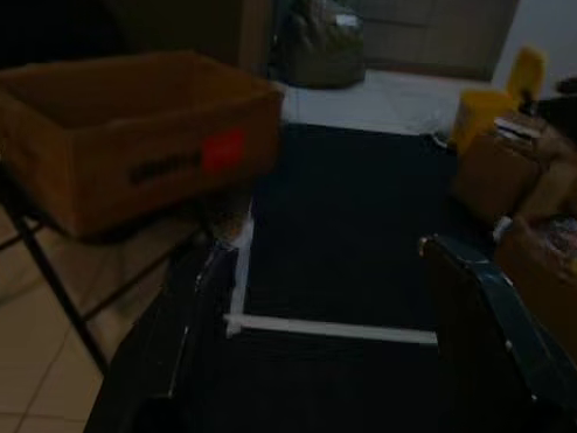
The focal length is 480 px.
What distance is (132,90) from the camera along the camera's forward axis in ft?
3.07

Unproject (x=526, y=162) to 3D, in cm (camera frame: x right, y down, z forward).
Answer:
(68.1, -15.3, 134.7)

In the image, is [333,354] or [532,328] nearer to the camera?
[532,328]

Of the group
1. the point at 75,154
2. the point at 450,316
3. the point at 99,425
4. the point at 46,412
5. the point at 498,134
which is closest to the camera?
the point at 99,425

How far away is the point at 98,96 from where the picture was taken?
2.925 ft

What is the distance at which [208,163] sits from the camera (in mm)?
815

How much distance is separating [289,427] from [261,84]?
25.50 inches

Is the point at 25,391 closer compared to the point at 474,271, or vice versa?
the point at 474,271

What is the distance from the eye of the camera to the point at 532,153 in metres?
1.37

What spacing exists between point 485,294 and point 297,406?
90.7cm

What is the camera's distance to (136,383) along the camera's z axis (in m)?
0.07

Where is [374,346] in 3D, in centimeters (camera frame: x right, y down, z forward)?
(19.1, 28.5, 106.3)

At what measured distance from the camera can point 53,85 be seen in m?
0.83

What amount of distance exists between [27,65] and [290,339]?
2.438 ft

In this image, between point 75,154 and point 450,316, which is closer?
point 450,316

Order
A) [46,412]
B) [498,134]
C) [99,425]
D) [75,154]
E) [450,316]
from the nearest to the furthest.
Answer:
[99,425] < [450,316] < [75,154] < [46,412] < [498,134]

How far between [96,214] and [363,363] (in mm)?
628

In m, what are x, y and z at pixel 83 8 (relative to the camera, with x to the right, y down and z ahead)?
(-0.409, -0.415, 0.939)

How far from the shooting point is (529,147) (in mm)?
1383

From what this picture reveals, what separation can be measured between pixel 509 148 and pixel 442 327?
4.804 feet

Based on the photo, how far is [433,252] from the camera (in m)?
0.10

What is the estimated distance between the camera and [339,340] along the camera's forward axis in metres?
1.07
